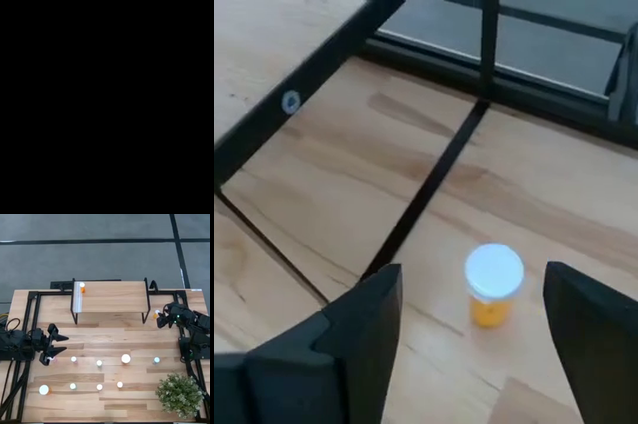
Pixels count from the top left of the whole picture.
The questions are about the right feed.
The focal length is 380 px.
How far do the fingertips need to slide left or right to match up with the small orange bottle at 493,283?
Right 1.3 cm.
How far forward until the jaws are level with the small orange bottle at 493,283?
5.2 cm.
